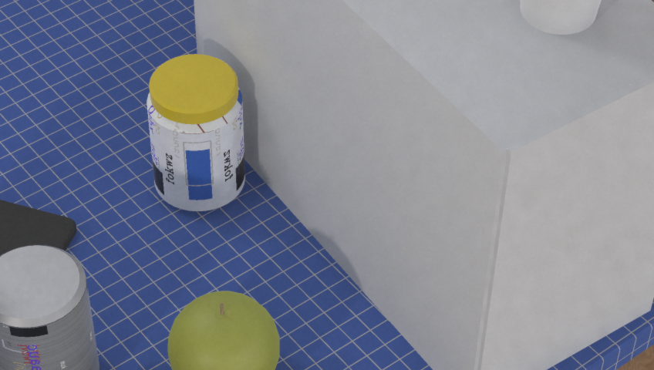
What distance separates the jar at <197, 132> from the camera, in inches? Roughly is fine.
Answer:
47 inches
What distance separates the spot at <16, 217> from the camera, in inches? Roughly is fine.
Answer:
49 inches
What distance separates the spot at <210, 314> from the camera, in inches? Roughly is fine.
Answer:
43 inches
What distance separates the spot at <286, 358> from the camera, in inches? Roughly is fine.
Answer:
45 inches
